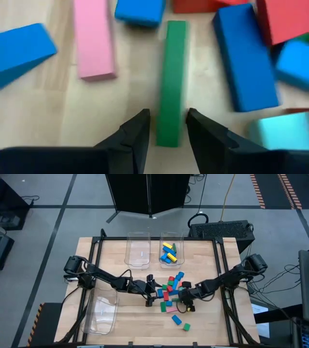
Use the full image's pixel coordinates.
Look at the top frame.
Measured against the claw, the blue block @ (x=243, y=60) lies right.
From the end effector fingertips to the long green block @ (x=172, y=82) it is 2.5 cm.
